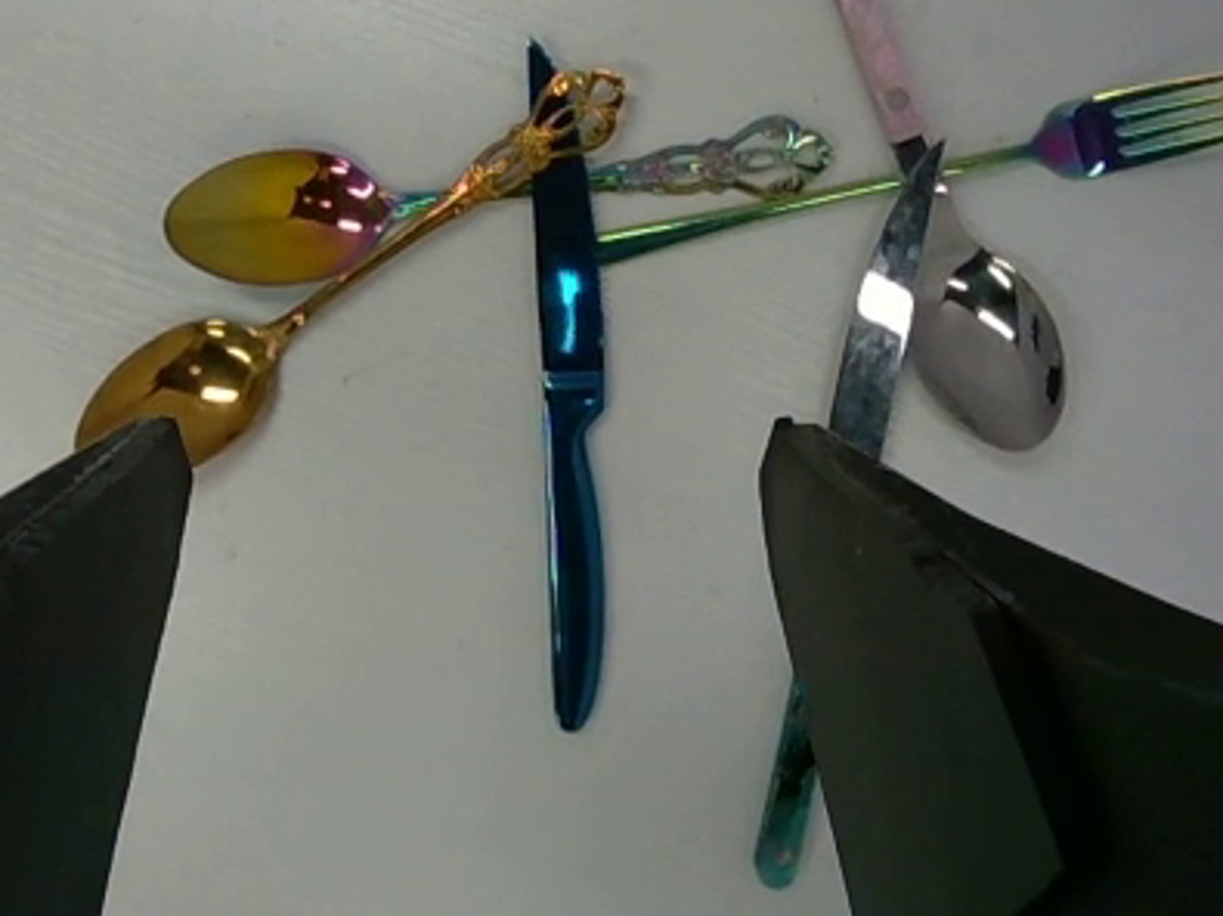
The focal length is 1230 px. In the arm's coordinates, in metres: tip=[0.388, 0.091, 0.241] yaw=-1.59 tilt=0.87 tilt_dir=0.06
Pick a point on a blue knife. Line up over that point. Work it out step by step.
Blue knife: at (568, 437)
Going straight down, the gripper lands at: (549, 351)
Gap right in the image ≈ 0.006 m
Gap up in the image ≈ -0.027 m
Image right, in the arm's axes = (cos(yaw), sin(yaw)) = (cos(-1.59), sin(-1.59)) = (-0.019, -1.000)
Image up, in the arm's axes = (-sin(yaw), cos(yaw)) = (1.000, -0.019)
Move = gap right × image right + gap up × image up = 0.006 × (-0.019, -1.000) + (-0.027) × (1.000, -0.019) = (-0.027, -0.005) m
Target = tip + move = (0.388, 0.091) + (-0.027, -0.005) = (0.361, 0.086) m
Distance to move = √((-0.027)² + (-0.005)²) = 0.027 m
Lined up before moving (within 0.02 m)? 0.027 ≥ 0.02, so no
